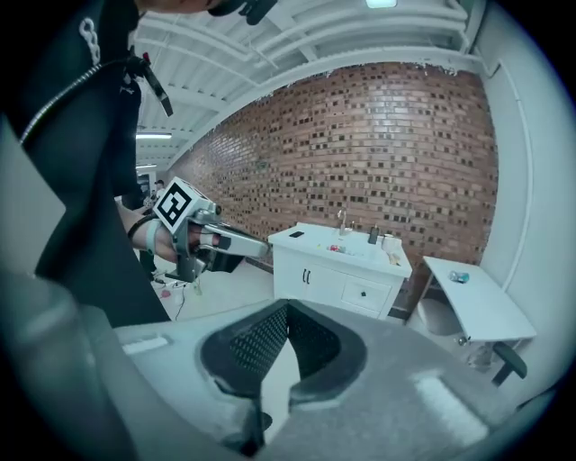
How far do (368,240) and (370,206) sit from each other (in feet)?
0.963

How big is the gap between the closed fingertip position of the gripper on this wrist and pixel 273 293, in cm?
159.8

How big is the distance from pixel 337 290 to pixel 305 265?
300mm

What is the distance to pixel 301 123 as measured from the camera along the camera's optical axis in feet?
3.935

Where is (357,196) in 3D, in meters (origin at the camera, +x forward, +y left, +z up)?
(1.103, -0.601, 0.320)

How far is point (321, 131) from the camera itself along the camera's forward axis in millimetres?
1115

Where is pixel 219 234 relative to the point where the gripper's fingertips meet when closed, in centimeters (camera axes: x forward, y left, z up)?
(8.5, 9.8, 5.1)

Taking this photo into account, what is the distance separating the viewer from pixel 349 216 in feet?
3.889

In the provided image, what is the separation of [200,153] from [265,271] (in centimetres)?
294.0

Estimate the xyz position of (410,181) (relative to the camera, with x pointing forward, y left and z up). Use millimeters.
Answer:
(826, -956, 407)

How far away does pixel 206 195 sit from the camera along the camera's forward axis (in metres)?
2.652

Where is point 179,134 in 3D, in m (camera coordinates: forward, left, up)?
(2.559, 2.891, 2.607)

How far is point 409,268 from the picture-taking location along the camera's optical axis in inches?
23.68

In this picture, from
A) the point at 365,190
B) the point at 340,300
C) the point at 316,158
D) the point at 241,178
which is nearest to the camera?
the point at 340,300

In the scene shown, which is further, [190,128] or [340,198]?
[190,128]

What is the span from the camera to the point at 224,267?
24.0 cm

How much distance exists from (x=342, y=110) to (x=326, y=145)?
0.373m

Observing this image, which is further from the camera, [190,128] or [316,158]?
[190,128]

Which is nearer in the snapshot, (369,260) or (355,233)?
(369,260)

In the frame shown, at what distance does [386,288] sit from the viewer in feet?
2.288

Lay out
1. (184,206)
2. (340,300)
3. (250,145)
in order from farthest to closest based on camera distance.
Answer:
(250,145) > (340,300) > (184,206)

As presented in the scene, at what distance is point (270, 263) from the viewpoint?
194.8 cm

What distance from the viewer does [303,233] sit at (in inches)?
50.77

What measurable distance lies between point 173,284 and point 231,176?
184.6 cm

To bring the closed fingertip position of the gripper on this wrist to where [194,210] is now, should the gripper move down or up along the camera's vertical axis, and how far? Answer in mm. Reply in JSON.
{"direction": "up", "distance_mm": 87}

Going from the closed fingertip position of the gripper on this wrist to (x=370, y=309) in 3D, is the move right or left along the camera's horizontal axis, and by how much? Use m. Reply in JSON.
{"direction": "right", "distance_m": 0.561}

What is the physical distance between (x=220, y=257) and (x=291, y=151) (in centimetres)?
146.1
